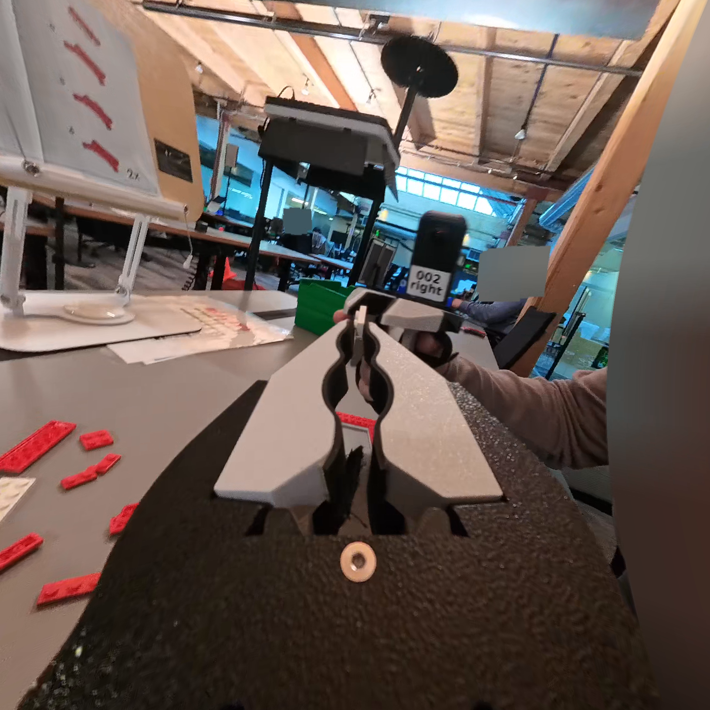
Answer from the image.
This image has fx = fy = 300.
Quick one: depth of pixel [165, 38] (millimetres)? Digits only.
407
Depth reading at pixel [578, 595] (millimetres)? Digits only.
49
Looking at this photo, what's the depth of pixel [611, 107] (millimetres)? Digits only.
3531
By how much does the camera's distance to pixel [222, 374] exceed its distance to pixel [369, 513] (millimetres)? Digits only.
139
Are the camera and pixel [157, 483] separated by more than 150 millimetres? Answer yes or no.
no
Taking depth into account, what's the distance between pixel [369, 513] and pixel [611, 107] (millimetres)? Digits only.
5428
what depth is pixel [609, 69] at
(in millimetres) Digits only.
2559
